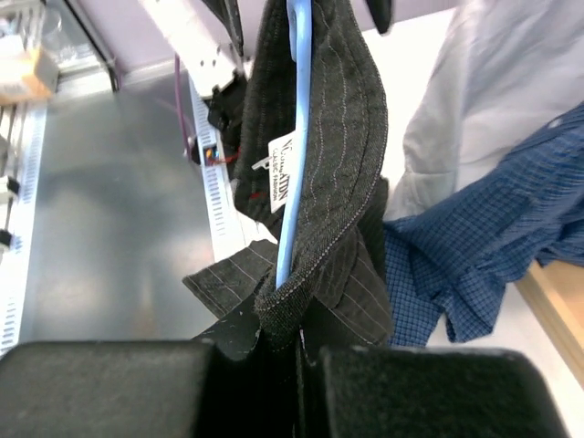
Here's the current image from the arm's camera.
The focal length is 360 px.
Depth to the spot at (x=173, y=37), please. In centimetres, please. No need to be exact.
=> 52 cm
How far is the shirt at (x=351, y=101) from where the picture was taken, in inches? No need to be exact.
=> 4 in
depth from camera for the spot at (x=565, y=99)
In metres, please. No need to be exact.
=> 0.49 m
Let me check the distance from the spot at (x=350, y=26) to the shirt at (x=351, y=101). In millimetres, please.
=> 23 mm
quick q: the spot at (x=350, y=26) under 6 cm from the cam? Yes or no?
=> no
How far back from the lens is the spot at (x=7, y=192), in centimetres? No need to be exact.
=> 69 cm
